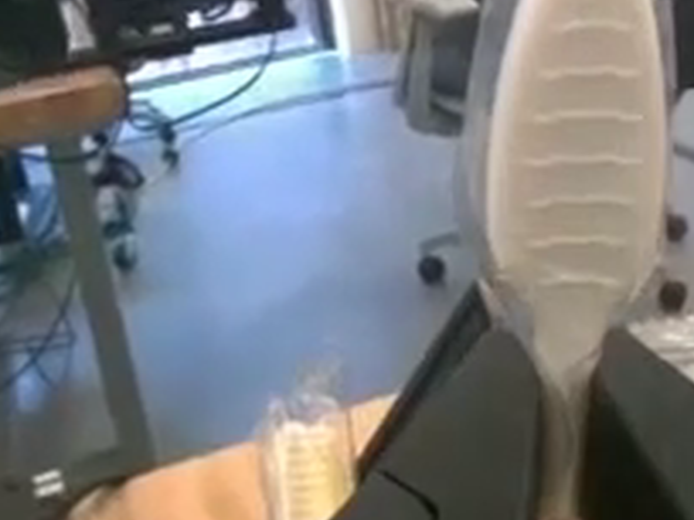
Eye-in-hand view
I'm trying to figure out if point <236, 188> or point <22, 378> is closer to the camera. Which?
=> The closer one is point <22, 378>.
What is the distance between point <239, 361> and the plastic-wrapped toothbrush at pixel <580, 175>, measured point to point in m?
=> Somewhere around 2.47 m.
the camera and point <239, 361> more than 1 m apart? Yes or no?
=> Yes.
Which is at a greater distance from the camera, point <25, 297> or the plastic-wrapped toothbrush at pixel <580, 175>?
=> Point <25, 297> is deeper.
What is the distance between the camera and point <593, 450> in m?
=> Approximately 0.09 m.
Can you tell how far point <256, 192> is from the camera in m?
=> Somewhere near 3.63 m.
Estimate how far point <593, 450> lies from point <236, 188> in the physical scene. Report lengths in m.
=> Roughly 3.64 m.
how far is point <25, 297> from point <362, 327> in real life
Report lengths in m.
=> They're about 0.78 m apart.
